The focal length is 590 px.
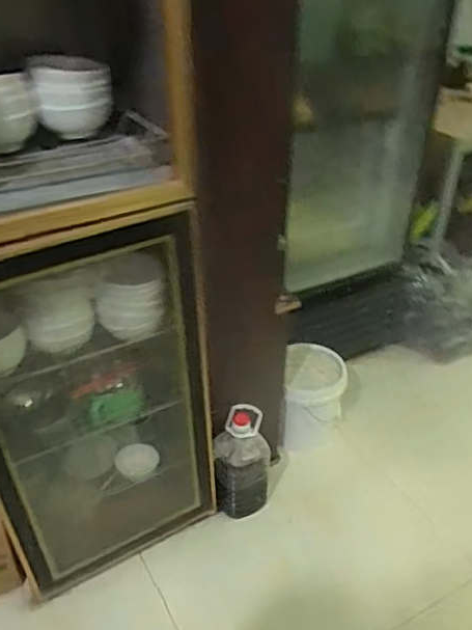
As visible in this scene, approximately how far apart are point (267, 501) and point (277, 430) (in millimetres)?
231

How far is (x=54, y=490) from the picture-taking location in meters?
1.590

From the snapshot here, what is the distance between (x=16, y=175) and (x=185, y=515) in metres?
1.005

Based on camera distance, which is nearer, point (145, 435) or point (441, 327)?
point (145, 435)

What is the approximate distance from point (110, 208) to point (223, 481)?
0.898 meters

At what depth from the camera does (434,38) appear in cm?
194.9

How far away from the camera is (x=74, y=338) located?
123.1 cm

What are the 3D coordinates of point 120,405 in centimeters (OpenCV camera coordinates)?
(-26.9, 21.2, 136.4)

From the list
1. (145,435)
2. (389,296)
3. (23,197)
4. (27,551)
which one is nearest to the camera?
(23,197)

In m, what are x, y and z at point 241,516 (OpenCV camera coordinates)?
(0.015, 0.600, 1.704)

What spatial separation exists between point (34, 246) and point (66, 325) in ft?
0.756

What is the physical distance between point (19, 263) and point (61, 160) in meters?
0.255

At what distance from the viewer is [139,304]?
125.1cm

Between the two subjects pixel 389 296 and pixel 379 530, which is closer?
pixel 379 530

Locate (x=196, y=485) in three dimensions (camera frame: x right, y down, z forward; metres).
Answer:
(-0.110, 0.474, 1.602)

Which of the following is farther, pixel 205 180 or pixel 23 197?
pixel 205 180

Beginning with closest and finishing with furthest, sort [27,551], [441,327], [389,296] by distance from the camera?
[27,551]
[389,296]
[441,327]

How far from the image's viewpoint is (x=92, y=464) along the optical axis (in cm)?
158.4

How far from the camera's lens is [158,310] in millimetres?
1283

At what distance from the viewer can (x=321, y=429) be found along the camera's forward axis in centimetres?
188.0

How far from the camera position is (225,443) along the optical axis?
1630 millimetres

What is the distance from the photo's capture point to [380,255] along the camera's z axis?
6.908ft

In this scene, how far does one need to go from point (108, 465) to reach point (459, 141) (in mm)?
1818
